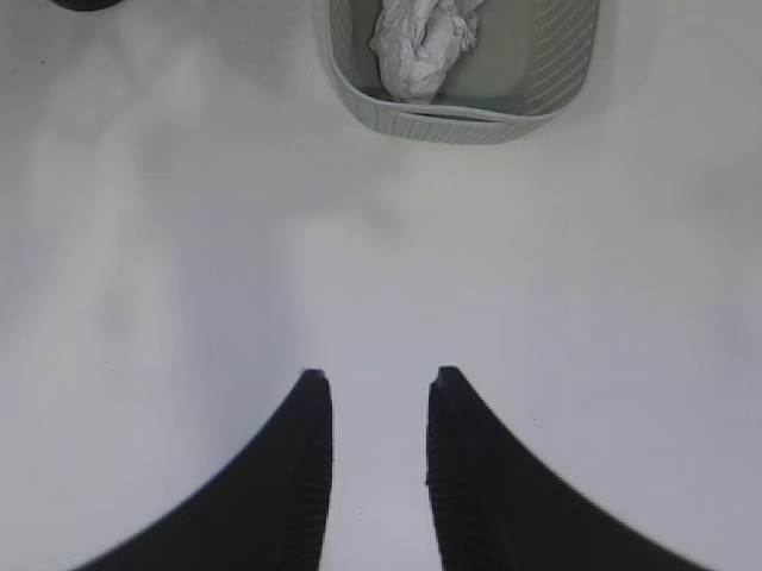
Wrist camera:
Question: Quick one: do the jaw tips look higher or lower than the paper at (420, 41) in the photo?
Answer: lower

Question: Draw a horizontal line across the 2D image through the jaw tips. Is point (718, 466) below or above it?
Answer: below

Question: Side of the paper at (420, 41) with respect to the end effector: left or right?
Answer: right

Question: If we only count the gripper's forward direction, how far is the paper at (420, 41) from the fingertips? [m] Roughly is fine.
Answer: 0.30 m

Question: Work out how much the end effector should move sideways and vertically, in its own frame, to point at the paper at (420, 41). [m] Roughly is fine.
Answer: right by 0.03 m; up by 0.05 m

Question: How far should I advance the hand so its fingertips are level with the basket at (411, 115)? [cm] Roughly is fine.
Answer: 24 cm

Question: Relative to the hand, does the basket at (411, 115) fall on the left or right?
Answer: right

